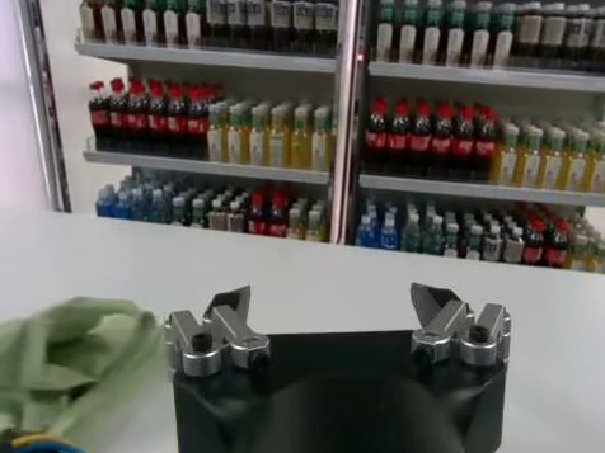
Depth of point x=449, y=223 from the viewer in cm? Write numbers in words.
one hundred thirty-seven centimetres
distance from camera to point x=308, y=66 in cm? Write numbers in words.
one hundred thirty-one centimetres
In terms of distance to the camera, which is greater: point x=562, y=282 or point x=158, y=440?
point x=562, y=282
Compute the depth of point x=22, y=53 in camera coordinates. Give it in cm. Write numbers in words.
two hundred eight centimetres
Guess how far point x=178, y=245 is from the lens. Give it in cm. Write numbers in words.
fifty-nine centimetres
What's the range from the camera to point x=257, y=211 in cm? Write numbers in words.
one hundred forty-nine centimetres
